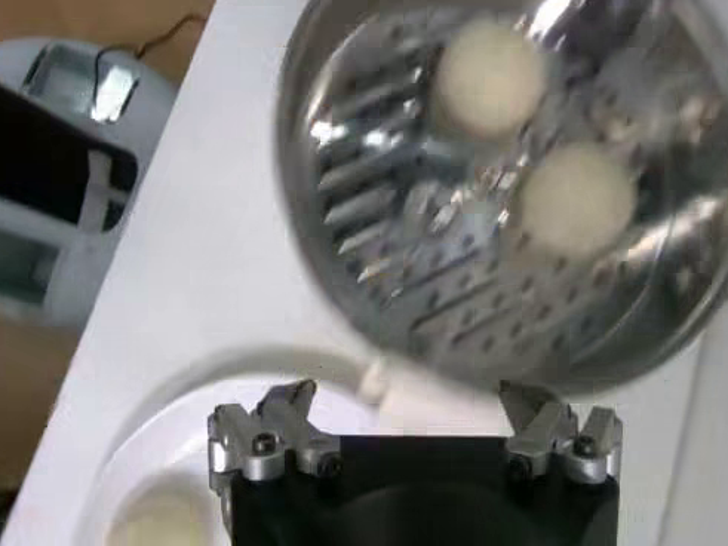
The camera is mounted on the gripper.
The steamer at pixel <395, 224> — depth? Close to 34.2 cm.
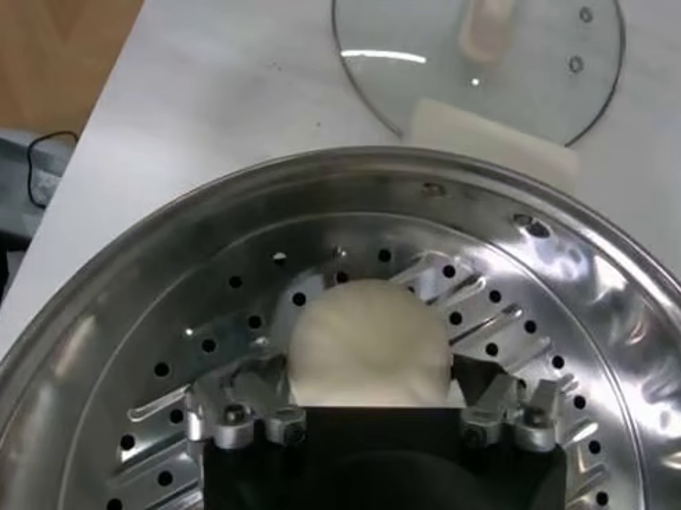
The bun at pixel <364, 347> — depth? Close to 23.0 cm.
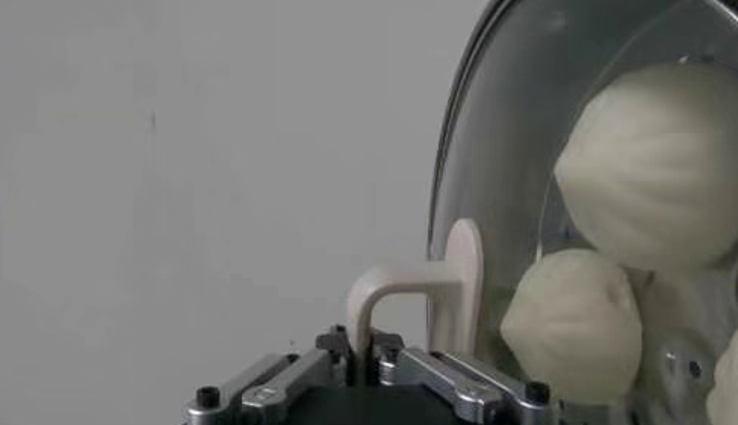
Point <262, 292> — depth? Close to 49.1 cm.
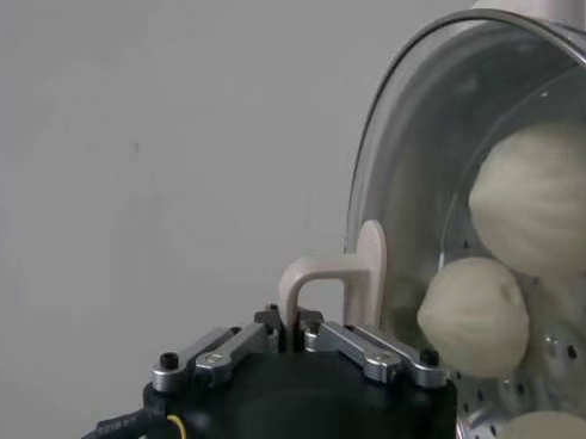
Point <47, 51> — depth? Close to 46.7 cm.
